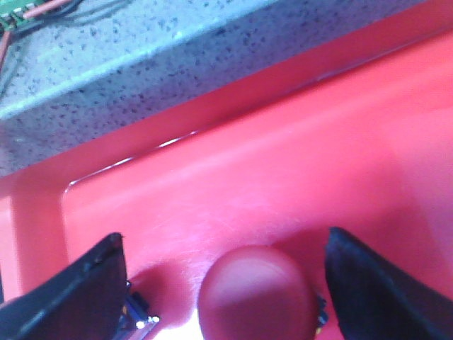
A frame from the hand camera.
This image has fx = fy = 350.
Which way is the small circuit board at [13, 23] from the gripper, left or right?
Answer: left
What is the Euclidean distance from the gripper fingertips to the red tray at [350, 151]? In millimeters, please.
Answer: 106mm
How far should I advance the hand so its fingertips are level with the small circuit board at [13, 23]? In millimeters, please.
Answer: 42mm
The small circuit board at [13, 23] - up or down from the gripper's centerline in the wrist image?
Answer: up
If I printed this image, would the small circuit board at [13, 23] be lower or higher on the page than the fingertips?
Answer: higher
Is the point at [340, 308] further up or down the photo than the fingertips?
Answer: down
